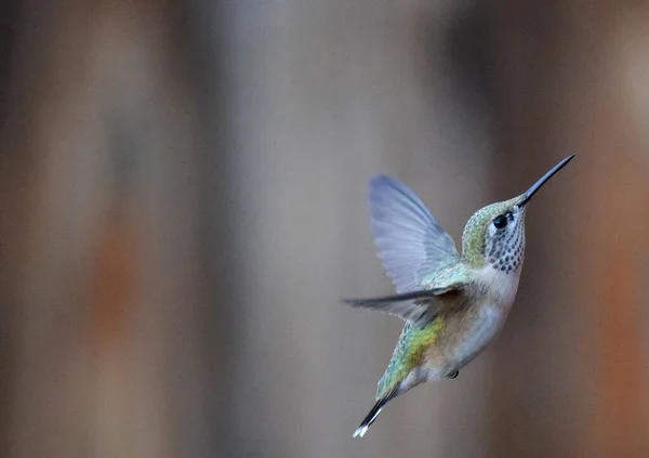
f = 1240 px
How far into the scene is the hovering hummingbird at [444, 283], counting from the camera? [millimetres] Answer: The hovering hummingbird at [444, 283] sits about 313 millimetres away.
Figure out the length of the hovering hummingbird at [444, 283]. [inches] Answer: It comes to about 3.4 inches.
